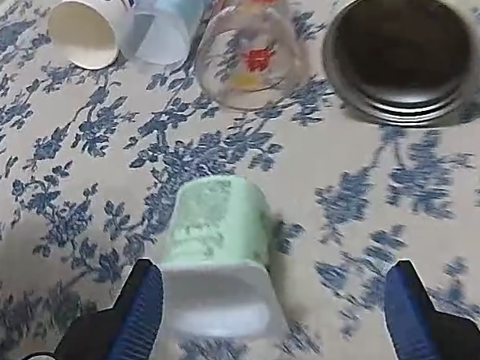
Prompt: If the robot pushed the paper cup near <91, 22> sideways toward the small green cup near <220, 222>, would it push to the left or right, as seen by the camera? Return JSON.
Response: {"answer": "right"}

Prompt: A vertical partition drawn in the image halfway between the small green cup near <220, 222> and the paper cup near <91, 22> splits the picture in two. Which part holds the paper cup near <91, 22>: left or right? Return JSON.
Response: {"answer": "left"}

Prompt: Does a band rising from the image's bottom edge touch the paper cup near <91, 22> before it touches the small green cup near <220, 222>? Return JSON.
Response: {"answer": "no"}

